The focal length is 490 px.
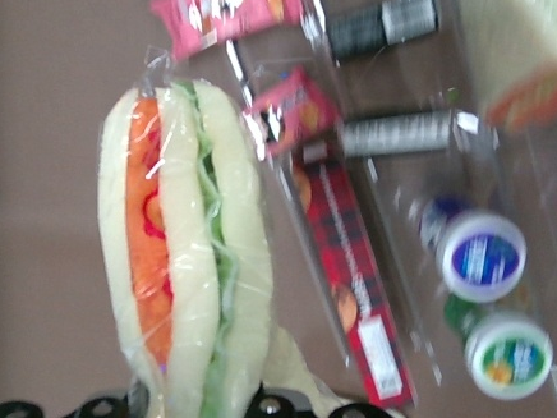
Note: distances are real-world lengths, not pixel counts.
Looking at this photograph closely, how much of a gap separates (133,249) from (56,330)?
20.09 inches

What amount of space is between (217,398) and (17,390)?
60.6 cm

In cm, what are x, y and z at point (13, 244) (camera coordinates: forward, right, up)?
(54.7, -30.6, -4.2)

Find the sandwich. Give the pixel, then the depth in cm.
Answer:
(185,271), 12.9 cm

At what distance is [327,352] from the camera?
55.8 cm

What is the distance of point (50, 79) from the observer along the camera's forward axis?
1.619 ft

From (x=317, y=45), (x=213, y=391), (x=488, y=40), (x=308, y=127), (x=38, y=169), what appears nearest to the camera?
(x=213, y=391)

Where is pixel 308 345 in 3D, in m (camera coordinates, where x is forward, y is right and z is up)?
(0.558, 0.033, -0.153)

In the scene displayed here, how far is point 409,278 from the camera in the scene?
521 millimetres

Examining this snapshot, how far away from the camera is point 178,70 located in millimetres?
483

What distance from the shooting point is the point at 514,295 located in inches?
16.59

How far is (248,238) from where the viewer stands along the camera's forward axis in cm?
13.8

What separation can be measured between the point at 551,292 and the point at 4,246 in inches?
23.49

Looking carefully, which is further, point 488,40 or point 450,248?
point 450,248

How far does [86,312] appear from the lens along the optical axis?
0.564 meters

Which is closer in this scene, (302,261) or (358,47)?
(358,47)

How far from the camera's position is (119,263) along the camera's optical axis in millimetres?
135

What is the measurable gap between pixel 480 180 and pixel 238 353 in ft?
1.402
